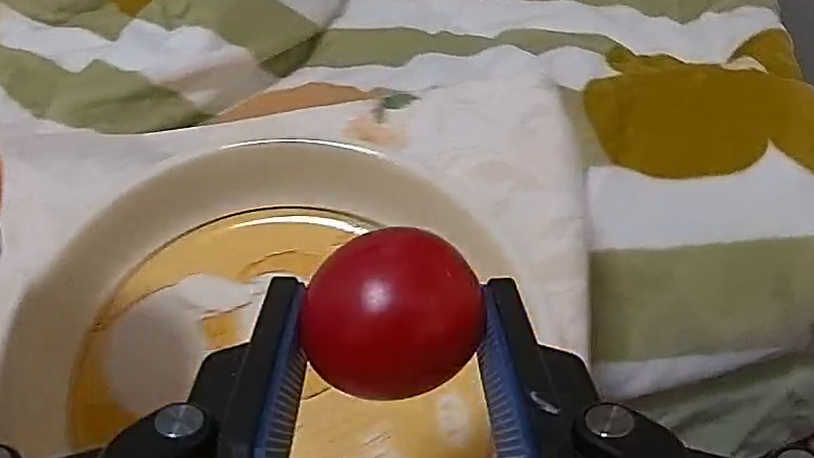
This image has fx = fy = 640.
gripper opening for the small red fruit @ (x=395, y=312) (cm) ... 3
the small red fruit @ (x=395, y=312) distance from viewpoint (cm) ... 10
